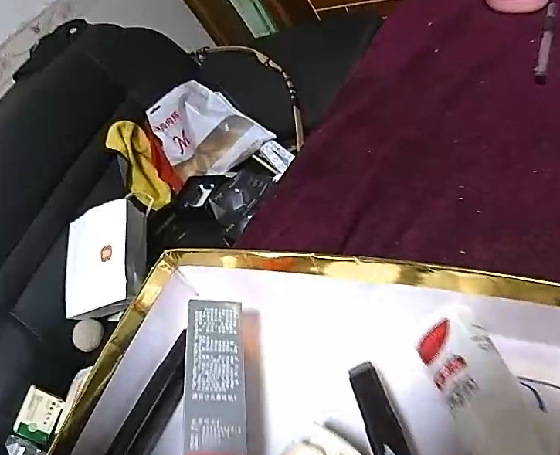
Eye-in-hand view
Find the real distance, not the image one, between the spot at pixel column 349, row 280 and the spot at pixel column 32, row 9. -> 142.2 cm
Need depth of the spot at pixel column 15, row 286 from the camera. -> 88.2 cm
The spot at pixel column 387, row 130 is it farther from camera than the spot at pixel column 349, row 280? (yes/no) -> yes
